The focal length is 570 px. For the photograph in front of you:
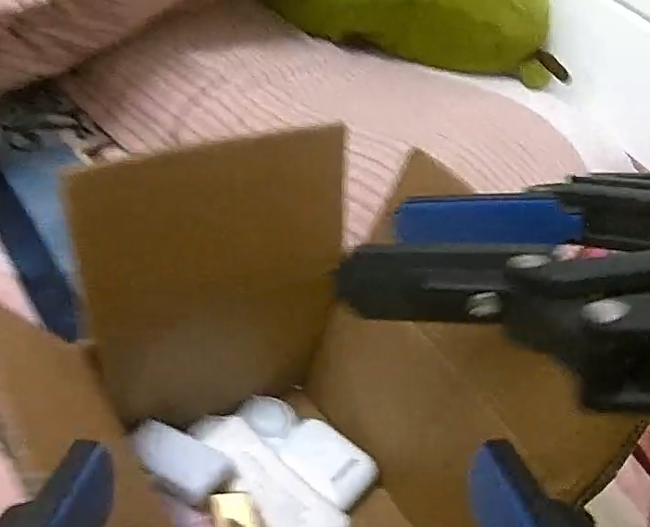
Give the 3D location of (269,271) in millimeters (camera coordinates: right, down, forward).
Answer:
(-25, 4, 254)

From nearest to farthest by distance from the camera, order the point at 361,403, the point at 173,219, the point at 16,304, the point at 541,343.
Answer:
the point at 541,343 → the point at 173,219 → the point at 361,403 → the point at 16,304

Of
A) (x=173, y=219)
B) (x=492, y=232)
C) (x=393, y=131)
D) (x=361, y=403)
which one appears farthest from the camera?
(x=393, y=131)

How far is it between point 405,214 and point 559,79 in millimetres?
494

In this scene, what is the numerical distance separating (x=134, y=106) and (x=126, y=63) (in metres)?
0.05

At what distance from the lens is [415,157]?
9.62 inches

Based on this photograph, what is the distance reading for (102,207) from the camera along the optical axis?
0.624 feet

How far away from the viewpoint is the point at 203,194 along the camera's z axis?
0.22m

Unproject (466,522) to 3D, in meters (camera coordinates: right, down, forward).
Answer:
(0.074, 0.131, 0.262)

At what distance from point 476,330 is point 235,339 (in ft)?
0.37

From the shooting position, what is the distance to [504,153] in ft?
1.46

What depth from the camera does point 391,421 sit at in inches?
11.31

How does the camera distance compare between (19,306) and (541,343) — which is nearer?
(541,343)

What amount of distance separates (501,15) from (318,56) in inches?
7.69

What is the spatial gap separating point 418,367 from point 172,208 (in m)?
0.14

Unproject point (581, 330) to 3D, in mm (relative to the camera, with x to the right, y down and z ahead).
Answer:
(45, 11, 92)

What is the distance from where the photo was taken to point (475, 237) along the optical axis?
6.79 inches

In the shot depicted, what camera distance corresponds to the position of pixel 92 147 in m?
0.48

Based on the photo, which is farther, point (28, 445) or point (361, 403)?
point (361, 403)

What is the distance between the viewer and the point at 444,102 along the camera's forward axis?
49.6 centimetres

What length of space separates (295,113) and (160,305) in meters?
0.28

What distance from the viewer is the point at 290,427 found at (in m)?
0.31

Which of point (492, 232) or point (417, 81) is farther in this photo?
point (417, 81)
